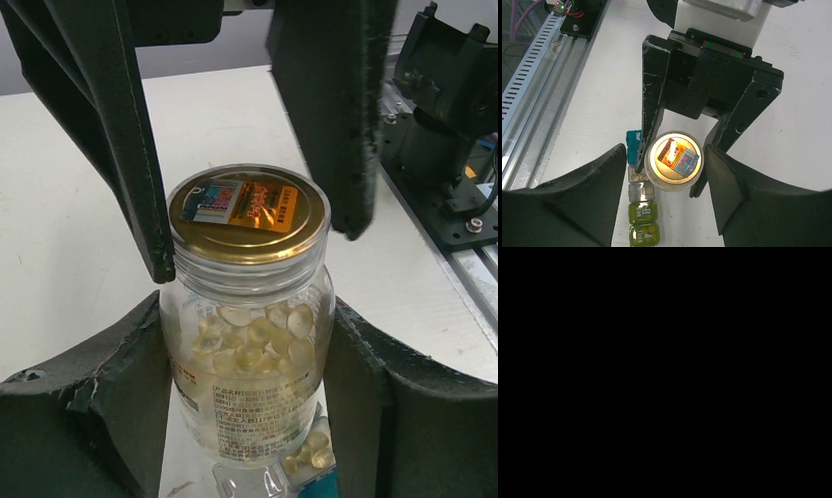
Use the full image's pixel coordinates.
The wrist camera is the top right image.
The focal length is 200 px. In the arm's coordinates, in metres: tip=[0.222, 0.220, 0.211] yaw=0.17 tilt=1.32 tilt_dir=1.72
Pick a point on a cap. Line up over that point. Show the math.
Cap: at (674, 157)
Going straight down, the gripper lands at: (665, 148)
Error right in the picture ~ 0.006 m
Error up in the picture ~ -0.008 m
Picture right, in the arm's axes = (cos(yaw), sin(yaw)) = (cos(0.17), sin(0.17)) = (0.986, 0.169)
Picture up, in the arm's axes = (-sin(yaw), cos(yaw)) = (-0.169, 0.986)
Move = error right * picture right + error up * picture up = 0.006 * (0.986, 0.169) + (-0.008) * (-0.169, 0.986) = (0.007, -0.007) m
New position = tip + move = (0.222, 0.220) + (0.007, -0.007) = (0.229, 0.213) m
Length of the move = sqrt(0.007**2 + (-0.007)**2) = 0.010 m
Lined up before moving (within 0.02 m)? 0.010 < 0.02, so yes
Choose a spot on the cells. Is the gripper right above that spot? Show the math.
Cells: at (642, 193)
Going straight down, the gripper lands at: (665, 148)
Error right in the picture ~ -0.021 m
Error up in the picture ~ -0.013 m
Picture right, in the arm's axes = (cos(yaw), sin(yaw)) = (cos(0.17), sin(0.17)) = (0.986, 0.169)
Picture up, in the arm's axes = (-sin(yaw), cos(yaw)) = (-0.169, 0.986)
Move = error right * picture right + error up * picture up = -0.021 * (0.986, 0.169) + (-0.013) * (-0.169, 0.986) = (-0.019, -0.016) m
New position = tip + move = (0.222, 0.220) + (-0.019, -0.016) = (0.203, 0.204) m
Length of the move = sqrt((-0.019)**2 + (-0.016)**2) = 0.025 m
Lined up (within 0.02 m)? 0.025 >= 0.02, so no
